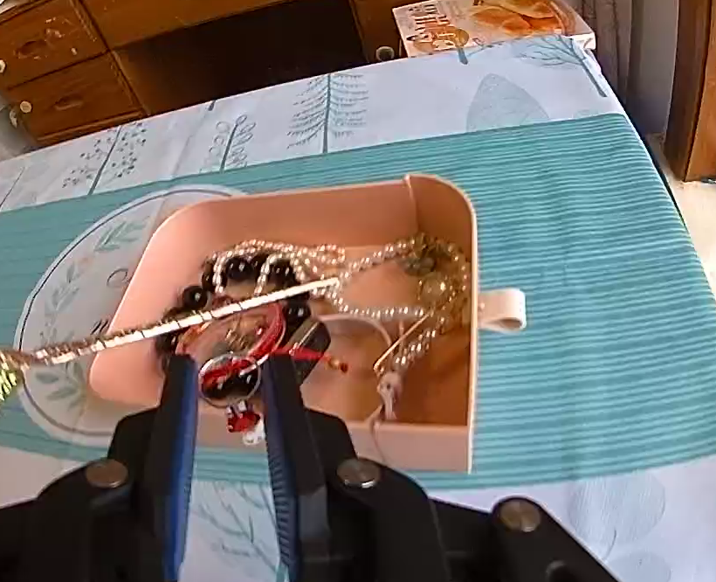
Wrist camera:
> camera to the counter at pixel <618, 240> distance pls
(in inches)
Somewhere near 10.7 in.
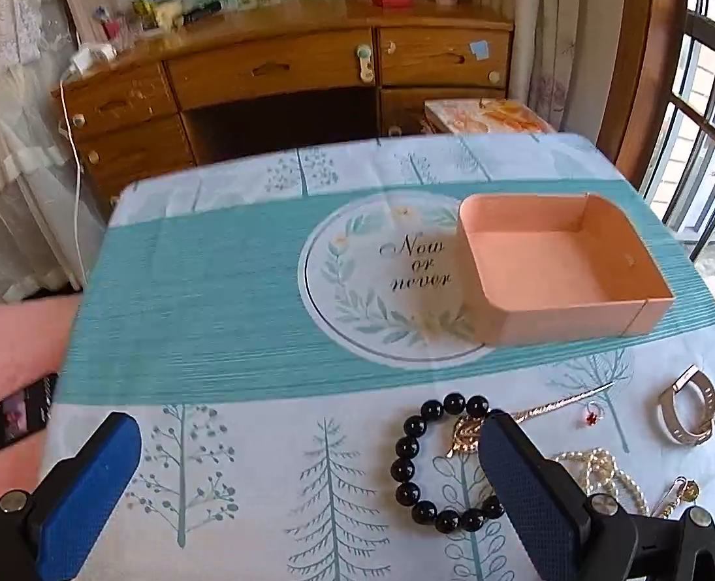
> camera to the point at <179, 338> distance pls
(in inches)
Somewhere near 12.2 in.
